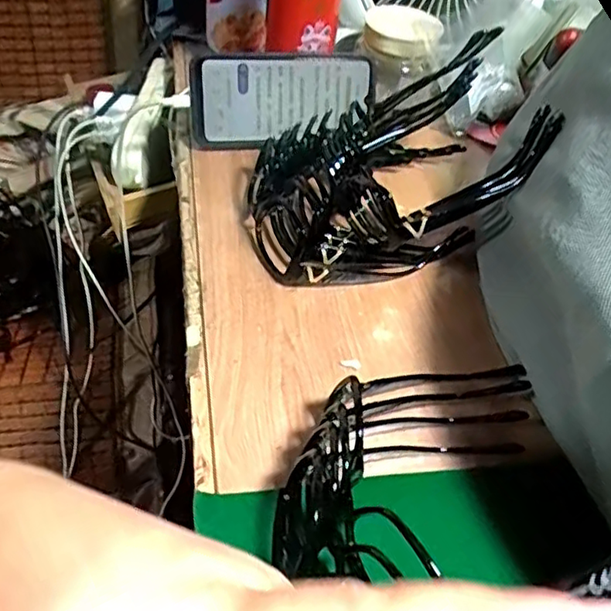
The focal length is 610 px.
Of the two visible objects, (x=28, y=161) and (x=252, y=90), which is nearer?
(x=252, y=90)

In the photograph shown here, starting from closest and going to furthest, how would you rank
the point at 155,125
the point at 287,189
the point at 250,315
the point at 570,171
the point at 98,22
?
the point at 570,171 → the point at 250,315 → the point at 287,189 → the point at 155,125 → the point at 98,22

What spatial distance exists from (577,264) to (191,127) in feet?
1.171

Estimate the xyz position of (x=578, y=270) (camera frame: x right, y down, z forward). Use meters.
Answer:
(0.138, -0.018, 0.309)

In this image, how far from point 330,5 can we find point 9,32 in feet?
1.653

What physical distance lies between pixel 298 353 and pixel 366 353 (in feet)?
0.155

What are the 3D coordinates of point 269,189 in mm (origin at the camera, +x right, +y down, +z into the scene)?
(-27, -87, 460)

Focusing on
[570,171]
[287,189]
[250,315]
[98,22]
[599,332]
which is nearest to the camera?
[599,332]

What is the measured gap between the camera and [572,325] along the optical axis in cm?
30.7

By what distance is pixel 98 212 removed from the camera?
2.869 ft

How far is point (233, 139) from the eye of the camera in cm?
53.3

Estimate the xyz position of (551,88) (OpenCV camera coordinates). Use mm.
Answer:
(190, -167, 472)

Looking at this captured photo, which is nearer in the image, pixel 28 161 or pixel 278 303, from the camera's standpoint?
pixel 278 303

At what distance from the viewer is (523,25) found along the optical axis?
0.637 m

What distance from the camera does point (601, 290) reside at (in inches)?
11.42

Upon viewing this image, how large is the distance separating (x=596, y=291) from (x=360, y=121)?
11.93 inches

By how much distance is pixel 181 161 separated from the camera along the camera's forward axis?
1.720ft

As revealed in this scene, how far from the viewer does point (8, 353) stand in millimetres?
791

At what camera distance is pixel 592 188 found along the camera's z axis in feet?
1.107

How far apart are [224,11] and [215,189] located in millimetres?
245

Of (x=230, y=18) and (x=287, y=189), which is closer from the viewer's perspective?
(x=287, y=189)

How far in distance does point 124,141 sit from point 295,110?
0.163 m

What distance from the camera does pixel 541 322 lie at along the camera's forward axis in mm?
350
